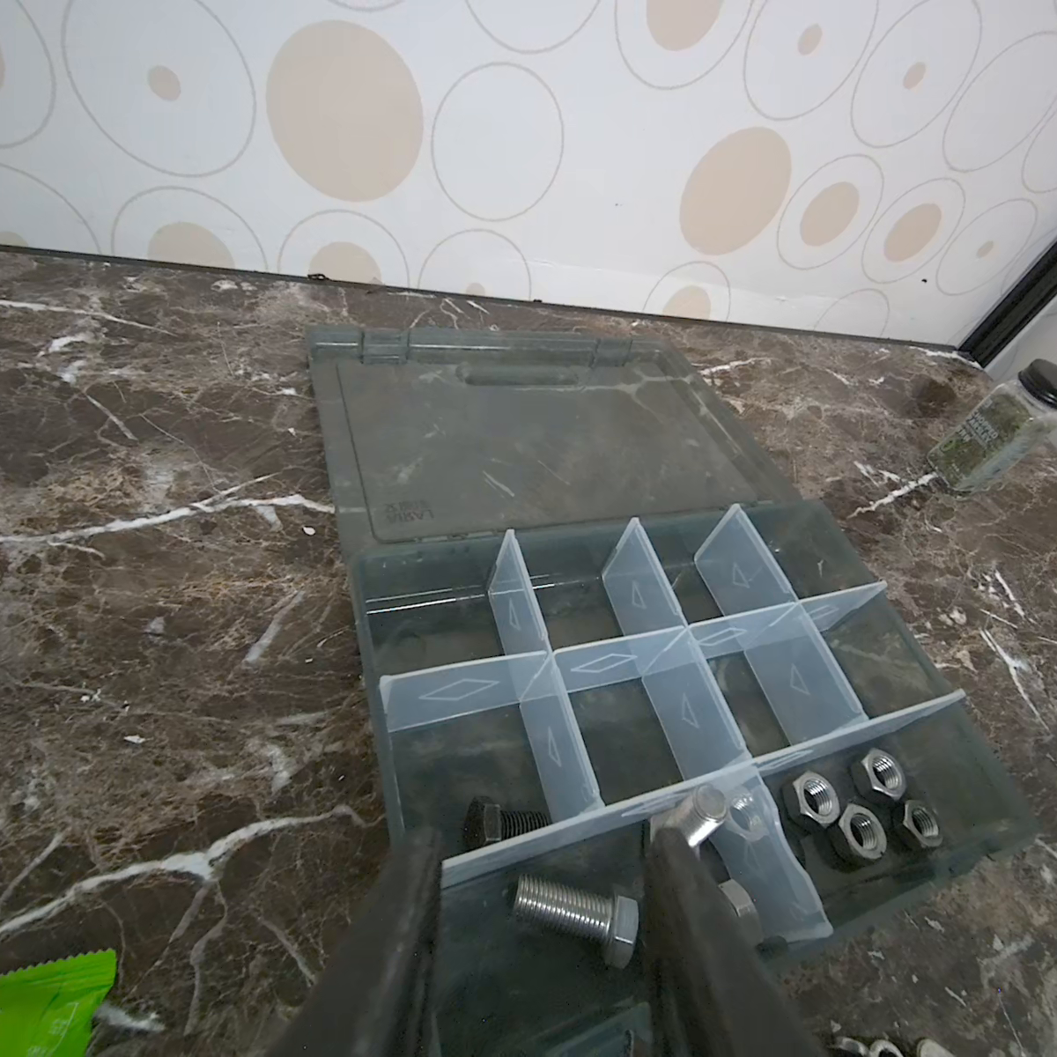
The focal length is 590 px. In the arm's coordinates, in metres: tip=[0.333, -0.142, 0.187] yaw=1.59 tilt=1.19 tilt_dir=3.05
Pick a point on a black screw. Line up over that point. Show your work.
Black screw: at (491, 824)
Where the gripper would land: (411, 988)
Error right in the image ≈ 0.023 m
Error up in the image ≈ 0.051 m
Image right, in the arm's axes = (cos(yaw), sin(yaw)) = (cos(1.59), sin(1.59)) = (-0.019, 1.000)
Image up, in the arm's axes = (-sin(yaw), cos(yaw)) = (-1.000, -0.019)
Move = error right × image right + error up × image up = 0.023 × (-0.019, 1.000) + 0.051 × (-1.000, -0.019) = (-0.051, 0.022) m
Target = tip + move = (0.333, -0.142) + (-0.051, 0.022) = (0.282, -0.120) m
Length of the move = √((-0.051)² + 0.022²) = 0.056 m
Lined up already (within 0.02 m)? 0.056 ≥ 0.02, so no
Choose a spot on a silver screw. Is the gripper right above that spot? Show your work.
Silver screw: at (562, 908)
Where the gripper would land: (411, 988)
Error right in the image ≈ 0.054 m
Error up in the image ≈ 0.024 m
Image right, in the arm's axes = (cos(yaw), sin(yaw)) = (cos(1.59), sin(1.59)) = (-0.019, 1.000)
Image up, in the arm's axes = (-sin(yaw), cos(yaw)) = (-1.000, -0.019)
Move = error right × image right + error up × image up = 0.054 × (-0.019, 1.000) + 0.024 × (-1.000, -0.019) = (-0.025, 0.054) m
Target = tip + move = (0.333, -0.142) + (-0.025, 0.054) = (0.308, -0.088) m
Length of the move = √((-0.025)² + 0.054²) = 0.060 m
Lined up (within 0.02 m)? 0.060 ≥ 0.02, so no
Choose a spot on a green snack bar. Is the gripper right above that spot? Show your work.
Green snack bar: at (22, 1015)
Where the gripper would land: (411, 988)
Error right in the image ≈ -0.120 m
Error up in the image ≈ -0.009 m
Image right, in the arm's axes = (cos(yaw), sin(yaw)) = (cos(1.59), sin(1.59)) = (-0.019, 1.000)
Image up, in the arm's axes = (-sin(yaw), cos(yaw)) = (-1.000, -0.019)
Move = error right × image right + error up × image up = -0.120 × (-0.019, 1.000) + (-0.009) × (-1.000, -0.019) = (0.011, -0.120) m
Target = tip + move = (0.333, -0.142) + (0.011, -0.120) = (0.344, -0.262) m
Length of the move = √(0.011² + (-0.120)²) = 0.121 m
Lined up (within 0.02 m)? 0.121 ≥ 0.02, so no
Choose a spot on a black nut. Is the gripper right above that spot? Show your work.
Black nut: at (879, 779)
Where the gripper would land: (411, 988)
Error right in the image ≈ 0.245 m
Error up in the image ≈ 0.091 m
Image right, in the arm's axes = (cos(yaw), sin(yaw)) = (cos(1.59), sin(1.59)) = (-0.019, 1.000)
Image up, in the arm's axes = (-sin(yaw), cos(yaw)) = (-1.000, -0.019)
Move = error right × image right + error up × image up = 0.245 × (-0.019, 1.000) + 0.091 × (-1.000, -0.019) = (-0.096, 0.243) m
Target = tip + move = (0.333, -0.142) + (-0.096, 0.243) = (0.237, 0.101) m
Length of the move = √((-0.096)² + 0.243²) = 0.261 m
Lined up (within 0.02 m)? 0.261 ≥ 0.02, so no
